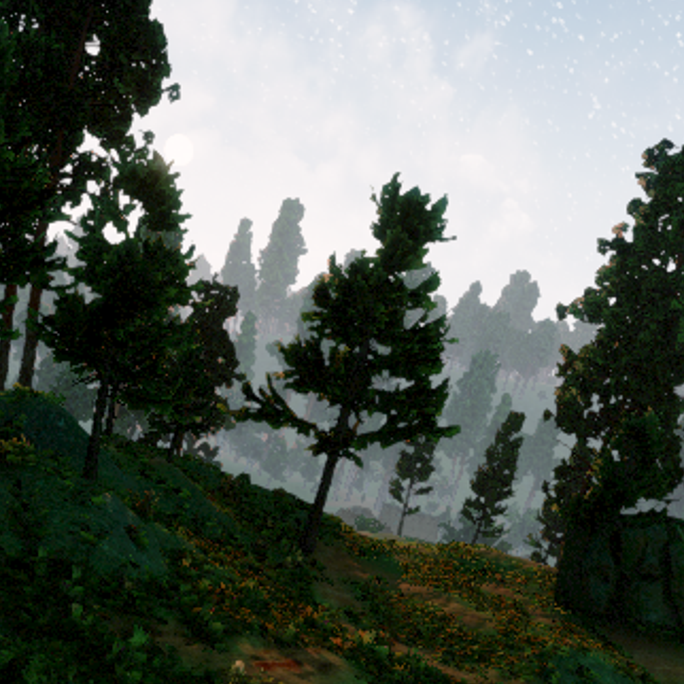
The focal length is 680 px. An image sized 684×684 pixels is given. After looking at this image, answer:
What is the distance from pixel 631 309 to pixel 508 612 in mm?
46445

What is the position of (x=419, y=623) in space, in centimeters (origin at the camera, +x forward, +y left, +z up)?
(1752, -203, -752)

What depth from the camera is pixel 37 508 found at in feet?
34.1

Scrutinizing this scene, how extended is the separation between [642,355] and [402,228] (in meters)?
41.9

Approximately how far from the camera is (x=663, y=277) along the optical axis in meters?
59.5

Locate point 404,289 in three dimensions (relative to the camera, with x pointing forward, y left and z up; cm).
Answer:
(2035, -163, 130)

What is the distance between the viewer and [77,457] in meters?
15.7

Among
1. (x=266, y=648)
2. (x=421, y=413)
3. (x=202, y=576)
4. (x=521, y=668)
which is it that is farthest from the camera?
(x=421, y=413)

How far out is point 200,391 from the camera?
19583 millimetres

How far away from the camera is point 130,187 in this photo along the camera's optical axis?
41.4 ft

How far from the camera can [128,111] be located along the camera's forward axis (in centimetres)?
3151

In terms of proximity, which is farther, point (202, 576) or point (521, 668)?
point (521, 668)

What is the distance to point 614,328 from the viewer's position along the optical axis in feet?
190

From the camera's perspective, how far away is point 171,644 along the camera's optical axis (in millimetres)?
8845

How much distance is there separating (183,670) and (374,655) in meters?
5.24

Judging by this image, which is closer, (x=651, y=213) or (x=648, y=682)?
(x=648, y=682)

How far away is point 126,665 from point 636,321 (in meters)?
58.5

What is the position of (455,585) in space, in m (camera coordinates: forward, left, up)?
(21.89, -3.63, -8.01)

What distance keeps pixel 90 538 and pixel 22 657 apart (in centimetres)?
661

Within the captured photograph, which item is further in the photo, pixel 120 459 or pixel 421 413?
pixel 421 413

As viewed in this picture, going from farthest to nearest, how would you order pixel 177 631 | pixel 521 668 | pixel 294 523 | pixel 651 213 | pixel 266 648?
pixel 651 213
pixel 294 523
pixel 521 668
pixel 266 648
pixel 177 631

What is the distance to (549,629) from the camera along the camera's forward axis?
64.5ft

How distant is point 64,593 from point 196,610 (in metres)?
2.36
